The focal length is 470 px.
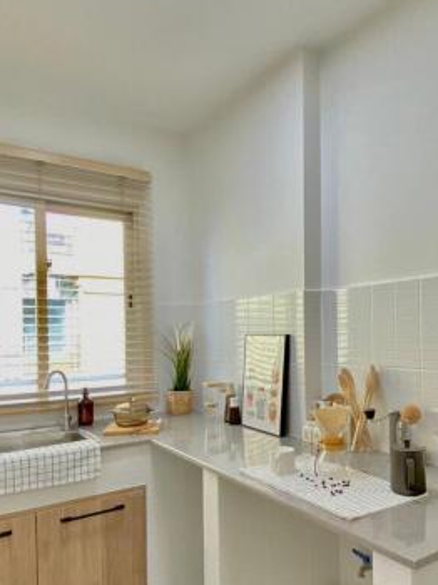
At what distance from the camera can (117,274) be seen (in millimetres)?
2416

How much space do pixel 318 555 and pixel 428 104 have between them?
63.0 inches

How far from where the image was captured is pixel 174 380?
247 cm

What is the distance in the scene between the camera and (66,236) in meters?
2.30

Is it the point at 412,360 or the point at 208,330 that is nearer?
the point at 412,360

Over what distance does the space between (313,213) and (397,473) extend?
3.40 feet

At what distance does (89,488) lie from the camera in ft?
5.66

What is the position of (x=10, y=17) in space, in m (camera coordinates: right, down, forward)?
(-0.70, -0.92, 1.74)

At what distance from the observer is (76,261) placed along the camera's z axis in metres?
2.31

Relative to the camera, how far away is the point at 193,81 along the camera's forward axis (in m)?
2.13

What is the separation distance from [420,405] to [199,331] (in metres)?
1.28

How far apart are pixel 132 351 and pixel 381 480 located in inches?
57.9

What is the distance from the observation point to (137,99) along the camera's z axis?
2.28 metres

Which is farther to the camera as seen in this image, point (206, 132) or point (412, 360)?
point (206, 132)

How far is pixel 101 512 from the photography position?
68.3 inches

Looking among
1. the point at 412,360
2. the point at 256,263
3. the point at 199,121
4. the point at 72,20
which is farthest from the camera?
the point at 199,121

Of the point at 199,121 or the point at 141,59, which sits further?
the point at 199,121

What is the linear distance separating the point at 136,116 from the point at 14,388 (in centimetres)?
143

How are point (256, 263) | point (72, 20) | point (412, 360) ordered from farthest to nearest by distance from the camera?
point (256, 263) > point (72, 20) > point (412, 360)

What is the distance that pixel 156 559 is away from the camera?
183cm

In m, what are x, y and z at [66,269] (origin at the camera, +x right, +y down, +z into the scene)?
(-0.72, -0.09, 2.28)

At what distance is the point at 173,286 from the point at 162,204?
0.43 meters

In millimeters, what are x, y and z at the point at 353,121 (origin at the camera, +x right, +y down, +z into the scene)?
(490, -606, 1751)
